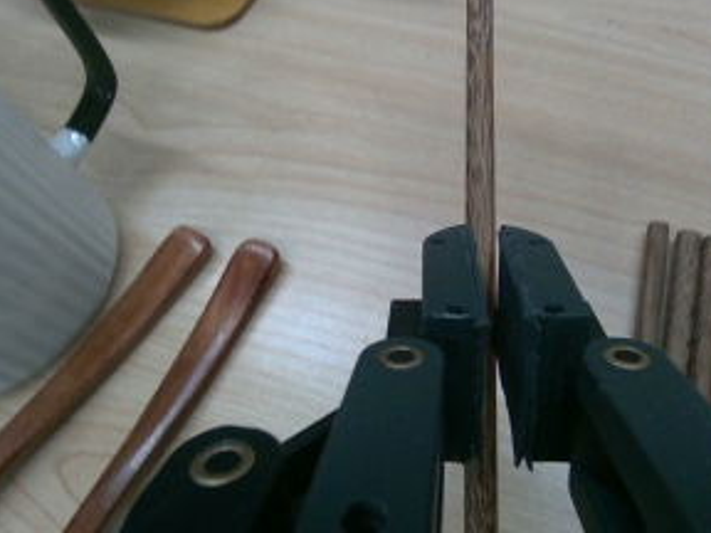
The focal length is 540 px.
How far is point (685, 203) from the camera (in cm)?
17.9
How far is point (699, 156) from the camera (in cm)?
18.8
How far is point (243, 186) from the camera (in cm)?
19.9
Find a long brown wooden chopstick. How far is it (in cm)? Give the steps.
Pixel: (122, 329)
Opposite edges: (52, 375), (81, 401)
Apparent size = sqrt((81 - 52)**2 + (401 - 375)**2) = 39 px
True size ~ 1.2 cm
Distance = focal length * true size / apparent size = 540 * 1.2 / 39 = 16.6 cm
